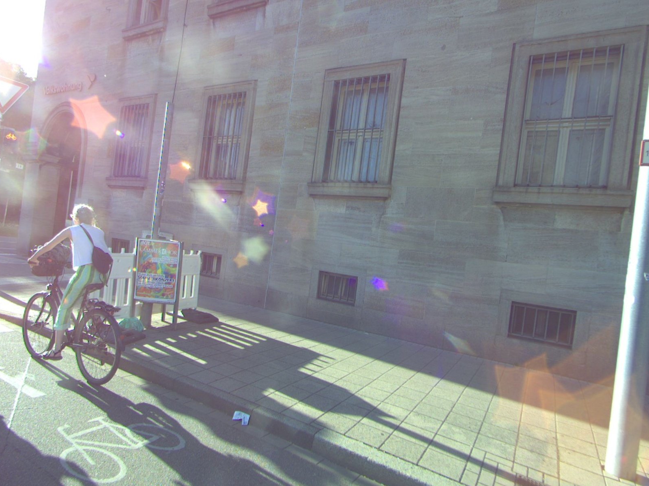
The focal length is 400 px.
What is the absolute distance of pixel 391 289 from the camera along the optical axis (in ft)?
23.2

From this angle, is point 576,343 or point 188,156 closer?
point 576,343

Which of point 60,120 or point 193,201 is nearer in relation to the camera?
point 193,201

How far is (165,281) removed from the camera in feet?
18.5

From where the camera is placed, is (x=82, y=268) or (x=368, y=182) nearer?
(x=82, y=268)

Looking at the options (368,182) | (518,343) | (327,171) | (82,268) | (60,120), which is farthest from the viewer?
(60,120)

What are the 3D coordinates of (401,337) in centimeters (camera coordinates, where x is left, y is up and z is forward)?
(-131, -156, 690)

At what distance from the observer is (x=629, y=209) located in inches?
222

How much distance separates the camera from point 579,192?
583cm

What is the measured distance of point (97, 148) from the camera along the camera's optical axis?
11517 millimetres

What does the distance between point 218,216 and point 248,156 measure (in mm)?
1498

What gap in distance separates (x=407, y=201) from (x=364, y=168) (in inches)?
48.2

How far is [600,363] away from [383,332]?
307 centimetres

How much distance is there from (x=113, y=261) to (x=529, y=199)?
223 inches

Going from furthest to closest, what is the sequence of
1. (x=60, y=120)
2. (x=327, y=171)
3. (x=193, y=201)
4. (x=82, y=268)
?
(x=60, y=120) > (x=193, y=201) > (x=327, y=171) > (x=82, y=268)

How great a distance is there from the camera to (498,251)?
20.8ft

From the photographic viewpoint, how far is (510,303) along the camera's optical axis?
244 inches

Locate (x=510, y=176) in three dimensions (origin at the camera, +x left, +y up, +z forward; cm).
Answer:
(-282, 98, 631)

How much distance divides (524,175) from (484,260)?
4.74 feet

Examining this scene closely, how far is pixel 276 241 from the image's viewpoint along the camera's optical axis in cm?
829

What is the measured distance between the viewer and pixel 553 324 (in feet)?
19.9

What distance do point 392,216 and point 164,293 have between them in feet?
13.1

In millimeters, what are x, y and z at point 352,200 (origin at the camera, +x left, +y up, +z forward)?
(-506, 769, 7553)
